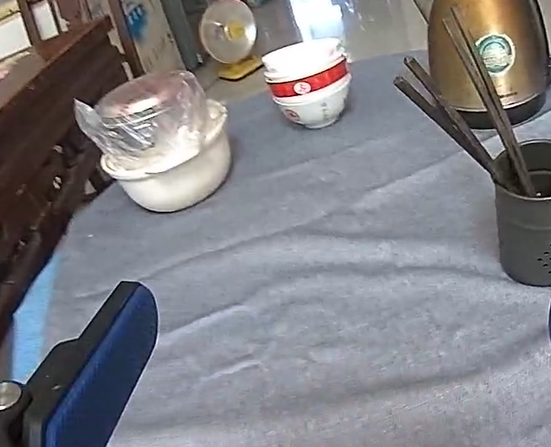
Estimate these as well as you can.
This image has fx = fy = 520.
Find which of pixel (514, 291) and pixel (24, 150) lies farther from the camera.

pixel (24, 150)

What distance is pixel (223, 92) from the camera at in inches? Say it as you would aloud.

one hundred four inches

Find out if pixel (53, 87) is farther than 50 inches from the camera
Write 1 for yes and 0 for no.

0

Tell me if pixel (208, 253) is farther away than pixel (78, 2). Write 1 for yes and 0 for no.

0

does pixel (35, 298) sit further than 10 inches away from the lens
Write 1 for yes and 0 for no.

1

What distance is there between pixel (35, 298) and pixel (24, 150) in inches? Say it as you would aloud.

nine inches

